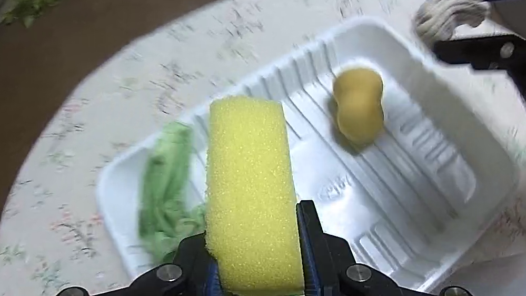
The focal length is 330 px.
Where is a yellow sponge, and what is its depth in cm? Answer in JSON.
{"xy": [251, 191], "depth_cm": 9.0}
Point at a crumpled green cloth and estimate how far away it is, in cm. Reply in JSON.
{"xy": [164, 191], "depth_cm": 17.1}
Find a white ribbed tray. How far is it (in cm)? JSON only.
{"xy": [412, 181], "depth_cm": 22.2}
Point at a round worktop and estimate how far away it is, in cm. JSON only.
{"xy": [64, 160], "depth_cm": 25.6}
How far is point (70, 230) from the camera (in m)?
0.227
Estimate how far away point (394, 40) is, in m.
0.252
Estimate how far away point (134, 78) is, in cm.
29.0
